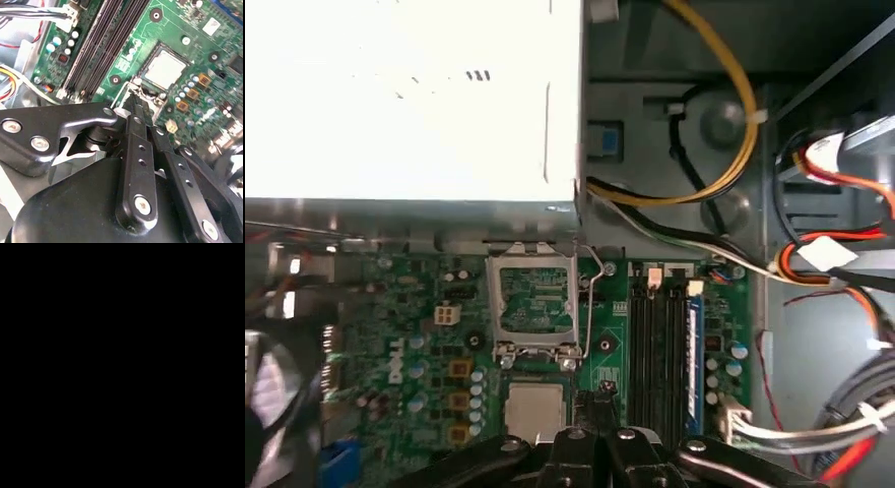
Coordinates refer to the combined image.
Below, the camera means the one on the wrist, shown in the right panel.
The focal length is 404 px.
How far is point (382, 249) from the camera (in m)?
0.244
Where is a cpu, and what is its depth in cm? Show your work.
Position in the image: (532, 410)
Edge pixels: (504, 411), (566, 411)
Apparent span = 566 - 504 = 62 px
Real span ≈ 3.4 cm
Depth = focal length * real span / apparent span = 404 * 3.4 / 62 = 22.2 cm
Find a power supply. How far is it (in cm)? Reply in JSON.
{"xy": [409, 101], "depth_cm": 9.4}
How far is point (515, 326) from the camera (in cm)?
23.2
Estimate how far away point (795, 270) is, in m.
0.203
